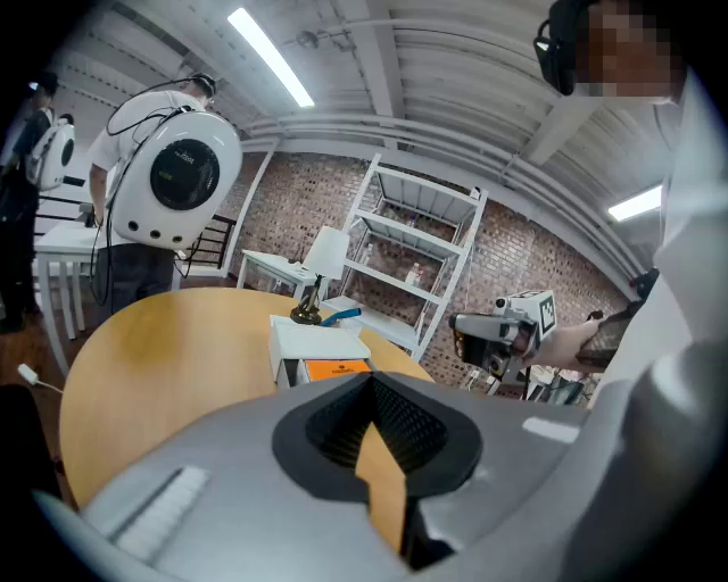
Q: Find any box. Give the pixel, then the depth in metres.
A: column 323, row 355, 0.41 m
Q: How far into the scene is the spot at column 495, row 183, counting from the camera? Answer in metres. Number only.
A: 1.76
